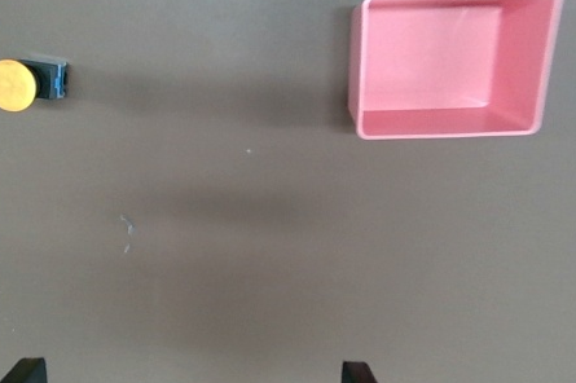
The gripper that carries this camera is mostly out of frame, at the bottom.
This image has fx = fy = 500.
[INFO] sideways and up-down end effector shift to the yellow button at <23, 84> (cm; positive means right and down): -14.5, -11.6
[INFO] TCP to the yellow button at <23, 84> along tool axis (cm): 23.1
